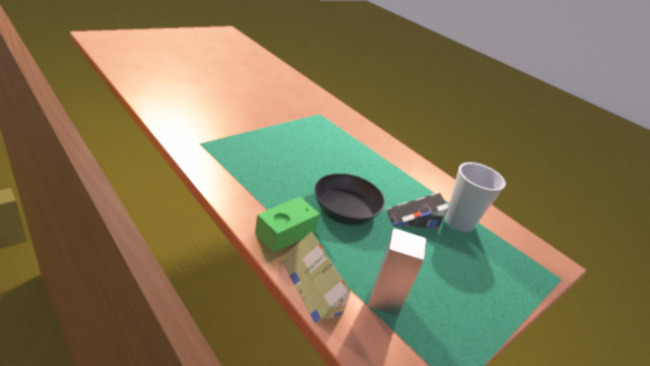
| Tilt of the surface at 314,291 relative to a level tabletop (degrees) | 46 |
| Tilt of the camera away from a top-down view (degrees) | 55 |
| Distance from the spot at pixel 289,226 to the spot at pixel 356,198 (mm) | 197 |
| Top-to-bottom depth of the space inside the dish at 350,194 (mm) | 27 |
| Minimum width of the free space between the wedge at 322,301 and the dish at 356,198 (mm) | 84 |
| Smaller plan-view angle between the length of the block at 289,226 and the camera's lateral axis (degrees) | 44 |
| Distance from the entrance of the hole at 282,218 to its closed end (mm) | 5 |
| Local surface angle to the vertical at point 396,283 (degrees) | 0 |
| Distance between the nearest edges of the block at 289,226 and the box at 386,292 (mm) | 136 |
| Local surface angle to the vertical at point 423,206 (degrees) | 62 |
